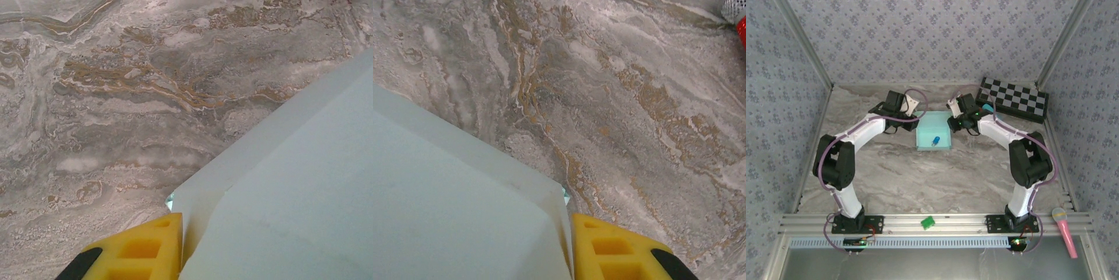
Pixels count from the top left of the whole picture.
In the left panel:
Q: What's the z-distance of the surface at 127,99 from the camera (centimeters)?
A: Depth: 21.3 cm.
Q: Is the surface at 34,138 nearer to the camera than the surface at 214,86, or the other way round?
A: Closer: the surface at 34,138
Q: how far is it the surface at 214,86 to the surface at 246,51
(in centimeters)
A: Close to 5.7 cm.
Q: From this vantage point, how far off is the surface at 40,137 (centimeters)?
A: It's about 19.5 cm away.
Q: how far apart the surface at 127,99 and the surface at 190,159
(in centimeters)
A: Roughly 8.2 cm in a straight line.
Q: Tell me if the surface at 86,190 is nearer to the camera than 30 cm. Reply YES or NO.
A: YES.
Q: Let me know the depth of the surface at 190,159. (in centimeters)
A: Around 21.0 cm.
